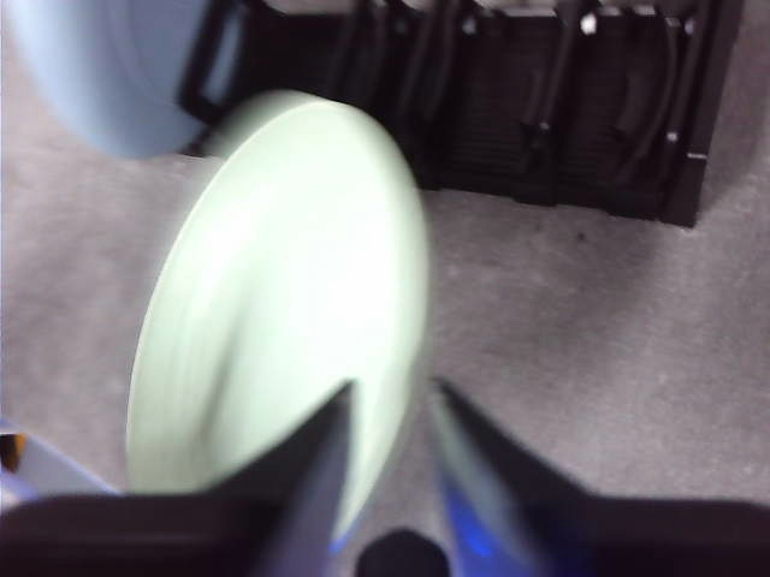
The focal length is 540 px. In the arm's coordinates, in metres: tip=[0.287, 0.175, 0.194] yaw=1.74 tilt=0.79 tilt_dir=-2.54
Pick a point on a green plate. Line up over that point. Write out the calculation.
Green plate: at (321, 275)
Where the gripper would land: (411, 397)
Gap right in the image ≈ -0.049 m
Gap up in the image ≈ 0.052 m
Image right, in the arm's axes = (cos(yaw), sin(yaw)) = (cos(1.74), sin(1.74)) = (-0.168, 0.986)
Image up, in the arm's axes = (-sin(yaw), cos(yaw)) = (-0.986, -0.168)
Move = gap right × image right + gap up × image up = -0.049 × (-0.168, 0.986) + 0.052 × (-0.986, -0.168) = (-0.043, -0.057) m
Goal = tip + move = (0.287, 0.175) + (-0.043, -0.057) = (0.244, 0.118) m
Length of the move = √((-0.043)² + (-0.057)²) = 0.071 m
Lined up to begin with (within 0.02 m)? 0.071 ≥ 0.02, so no
